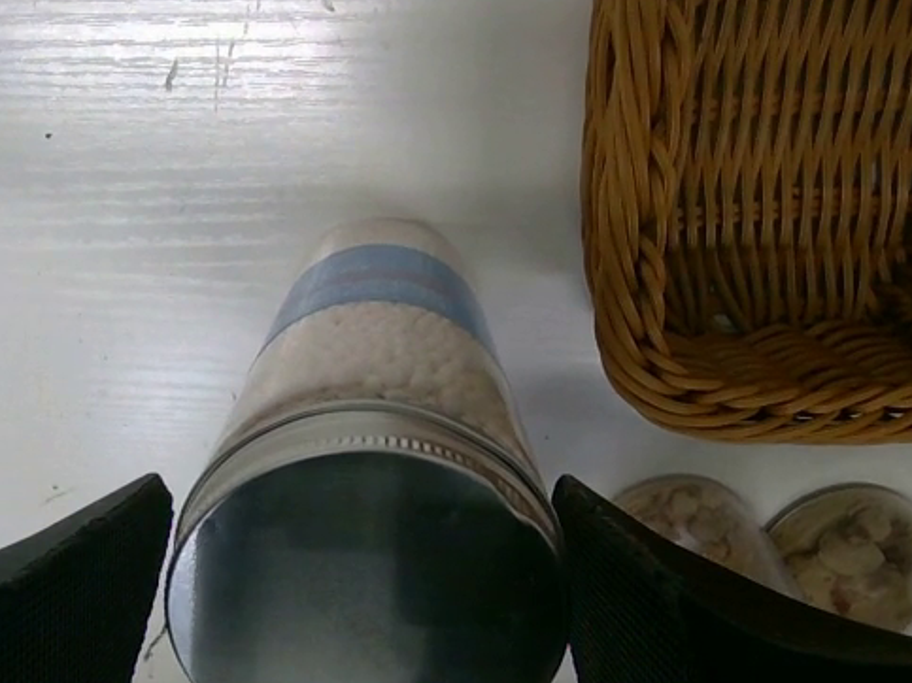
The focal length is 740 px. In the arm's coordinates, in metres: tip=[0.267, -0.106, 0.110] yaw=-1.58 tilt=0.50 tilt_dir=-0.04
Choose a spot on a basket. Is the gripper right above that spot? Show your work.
Basket: at (786, 149)
Going straight down, the gripper lands at: (355, 483)
Offset right in the image ~ 0.121 m
Offset up in the image ~ 0.059 m
Image right, in the arm's axes = (cos(yaw), sin(yaw)) = (cos(-1.58), sin(-1.58)) = (-0.009, -1.000)
Image up, in the arm's axes = (-sin(yaw), cos(yaw)) = (1.000, -0.009)
Move = offset right * image right + offset up * image up = 0.121 * (-0.009, -1.000) + 0.059 * (1.000, -0.009) = (0.058, -0.122) m
New position = tip + move = (0.267, -0.106) + (0.058, -0.122) = (0.325, -0.228) m
Length of the move = sqrt(0.058**2 + (-0.122)**2) = 0.135 m
Lined up (within 0.02 m)? 0.135 >= 0.02, so no
